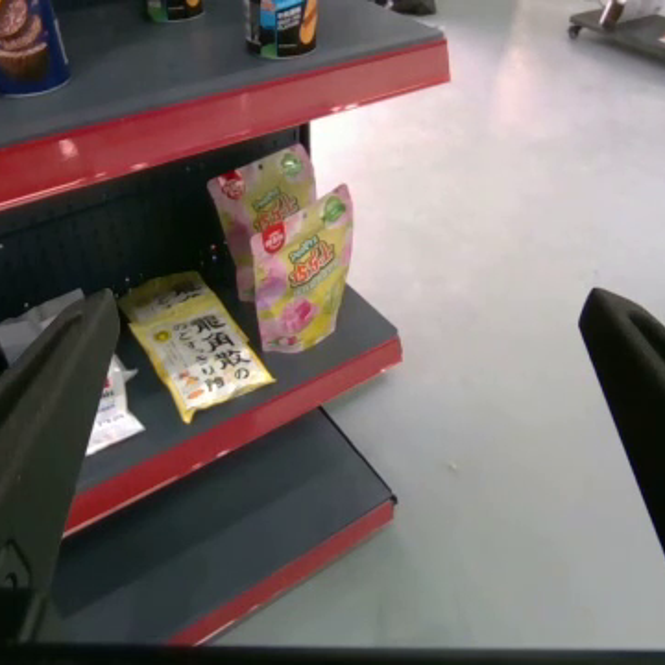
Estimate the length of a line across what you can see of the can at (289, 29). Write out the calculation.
Real span ≈ 5.8 cm
Edge pixels: (246, 29), (316, 29)
Span in pixels = 316 - 246 = 70 px
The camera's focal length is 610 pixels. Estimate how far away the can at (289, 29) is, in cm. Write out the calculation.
Distance = focal length · real span / span in pixels = 610 · 5.8 / 70 = 50.5 cm
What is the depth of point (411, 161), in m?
2.178
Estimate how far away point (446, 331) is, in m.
1.577
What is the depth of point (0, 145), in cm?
41.3
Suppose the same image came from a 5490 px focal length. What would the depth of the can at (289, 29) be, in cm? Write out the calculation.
Distance = focal length · real span / span in pixels = 5490 · 5.8 / 70 = 454.9 cm
